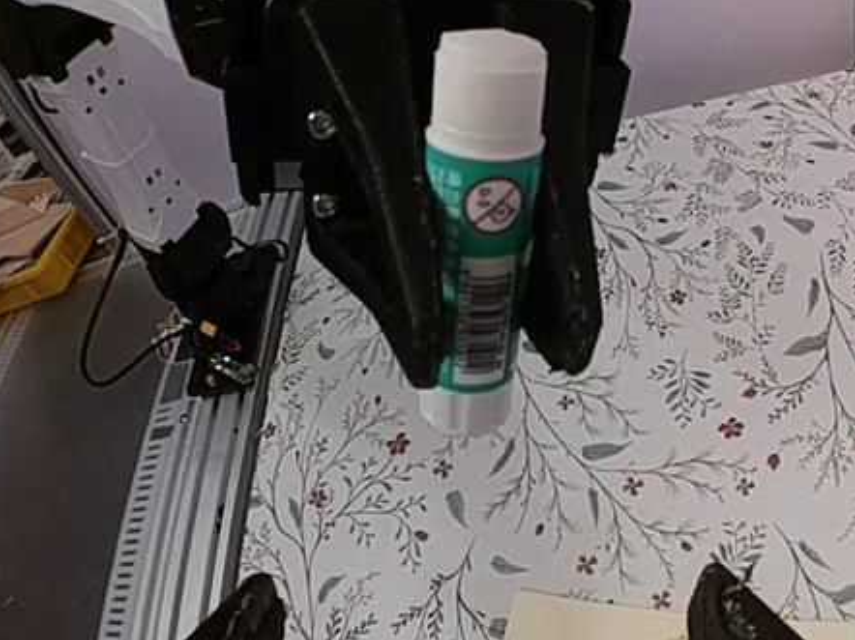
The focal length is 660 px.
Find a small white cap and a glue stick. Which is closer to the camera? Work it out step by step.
Small white cap: at (459, 414), depth ≈ 12.4 cm
Glue stick: at (484, 134), depth ≈ 9.7 cm
Comparison: 9.7 < 12.4
Closer to the camera: glue stick
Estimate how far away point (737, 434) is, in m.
0.42
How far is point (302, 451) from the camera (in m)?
0.52
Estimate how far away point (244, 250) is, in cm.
71.8
